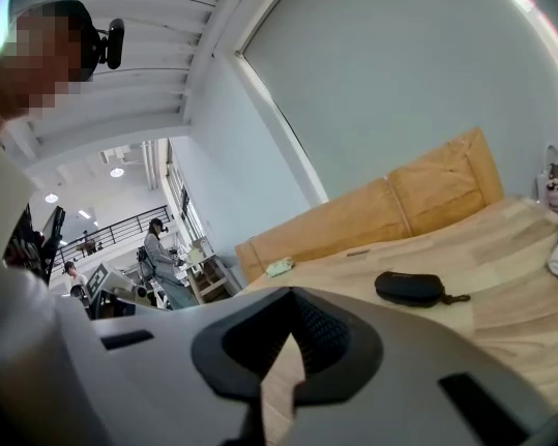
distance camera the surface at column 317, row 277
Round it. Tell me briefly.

I'd say 65 centimeters.

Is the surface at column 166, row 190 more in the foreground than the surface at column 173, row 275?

no

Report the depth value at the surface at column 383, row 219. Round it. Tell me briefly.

Somewhere near 57 centimeters.

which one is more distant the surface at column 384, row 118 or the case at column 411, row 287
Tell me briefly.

That's the surface at column 384, row 118.

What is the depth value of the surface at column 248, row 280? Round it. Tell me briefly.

It's about 167 centimeters away.

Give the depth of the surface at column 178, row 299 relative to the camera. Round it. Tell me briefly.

Roughly 157 centimeters.

